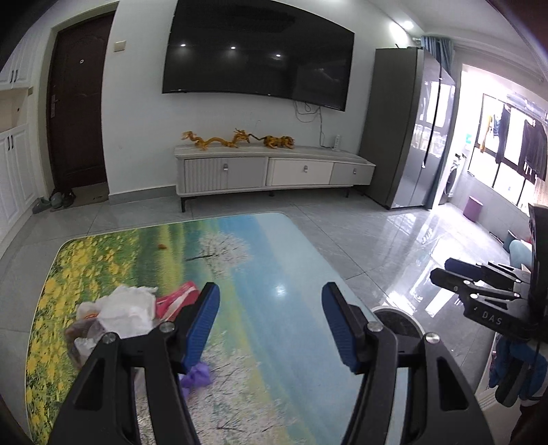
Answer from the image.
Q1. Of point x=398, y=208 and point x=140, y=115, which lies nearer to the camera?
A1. point x=140, y=115

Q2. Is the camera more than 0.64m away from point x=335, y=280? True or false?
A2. false

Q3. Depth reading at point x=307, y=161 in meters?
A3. 1.58m

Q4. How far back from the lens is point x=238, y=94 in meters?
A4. 1.32m

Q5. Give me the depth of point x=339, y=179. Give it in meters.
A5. 1.81m

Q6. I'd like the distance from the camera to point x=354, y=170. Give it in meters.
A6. 1.83m

